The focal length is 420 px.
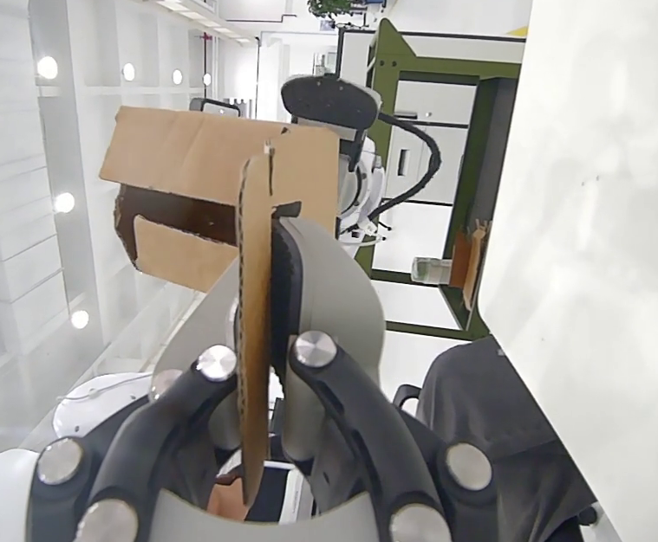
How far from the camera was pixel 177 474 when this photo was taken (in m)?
0.070

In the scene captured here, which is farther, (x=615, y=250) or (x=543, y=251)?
(x=543, y=251)

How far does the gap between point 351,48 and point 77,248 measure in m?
4.801

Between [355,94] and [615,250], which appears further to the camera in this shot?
[615,250]

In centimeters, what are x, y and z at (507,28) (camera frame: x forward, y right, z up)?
(190.5, 83.3, 113.2)

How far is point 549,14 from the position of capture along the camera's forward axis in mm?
470

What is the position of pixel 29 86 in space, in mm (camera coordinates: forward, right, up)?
(3979, -3281, 2020)

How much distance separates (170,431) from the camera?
0.070m

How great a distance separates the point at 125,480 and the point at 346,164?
250mm

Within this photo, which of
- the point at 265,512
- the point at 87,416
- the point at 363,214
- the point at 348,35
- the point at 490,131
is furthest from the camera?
the point at 348,35

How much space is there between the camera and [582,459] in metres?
0.400

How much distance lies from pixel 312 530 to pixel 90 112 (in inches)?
229.63

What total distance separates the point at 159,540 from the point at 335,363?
4.2 centimetres

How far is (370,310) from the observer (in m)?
0.102

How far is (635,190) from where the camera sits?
34.1 centimetres

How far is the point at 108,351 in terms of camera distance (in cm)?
558.5

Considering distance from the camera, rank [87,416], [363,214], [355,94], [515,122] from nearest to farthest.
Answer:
[355,94] < [363,214] < [87,416] < [515,122]

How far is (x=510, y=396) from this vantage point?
2.109 ft

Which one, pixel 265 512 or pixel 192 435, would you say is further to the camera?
pixel 265 512

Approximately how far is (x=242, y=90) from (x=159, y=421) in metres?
7.550

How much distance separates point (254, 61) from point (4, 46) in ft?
12.501

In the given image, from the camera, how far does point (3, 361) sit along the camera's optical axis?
4082mm

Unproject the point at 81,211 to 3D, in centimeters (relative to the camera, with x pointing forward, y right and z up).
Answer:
(480.0, -312.0, 73.5)
